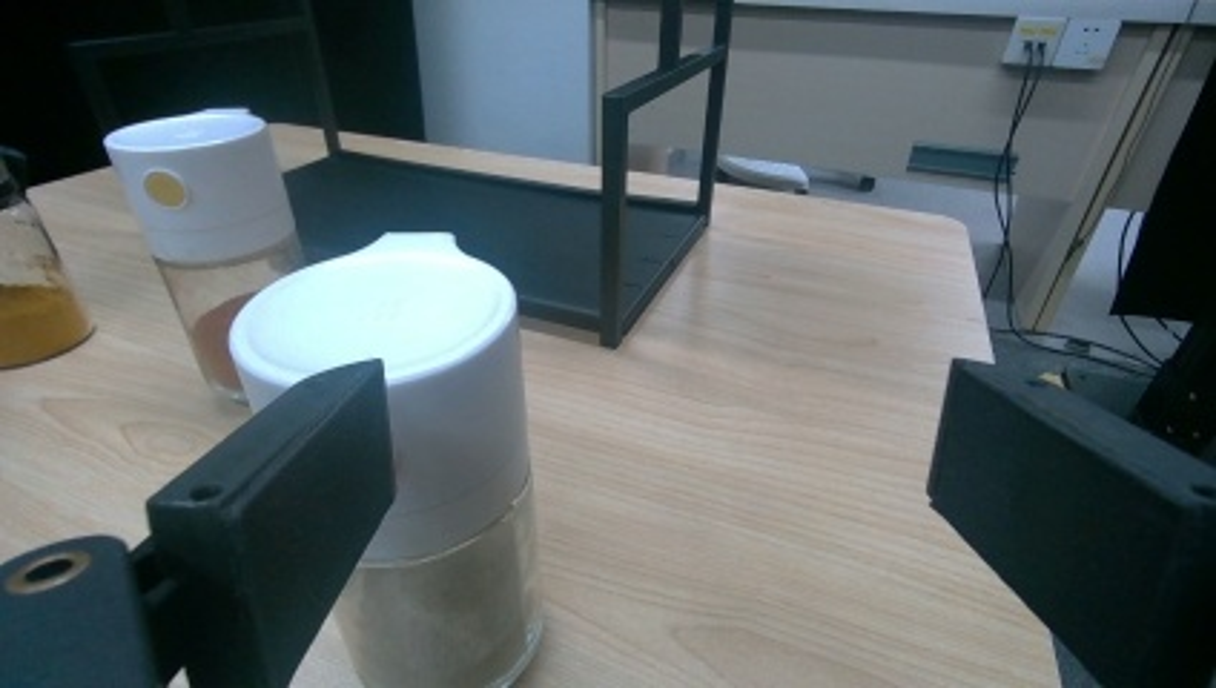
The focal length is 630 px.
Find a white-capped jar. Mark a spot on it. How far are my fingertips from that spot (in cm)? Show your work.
Where the fingertips would meet: pixel (656, 381), depth: about 11.2 cm
White-capped jar: pixel (196, 164), depth: about 27.0 cm
Forward = object depth - fingertip depth = 27.0 - 11.2 = 15.8 cm
Right of the fingertips: about -18.8 cm
Down from the fingertips: about -8.5 cm
Distance = sqrt(forward^2 + right^2 + down^2) = sqrt(15.8^2 + (-18.8)^2 + (-8.5)^2) = 26.0 cm
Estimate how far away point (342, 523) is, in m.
0.08
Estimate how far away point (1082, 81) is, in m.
1.38
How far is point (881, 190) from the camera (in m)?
2.10
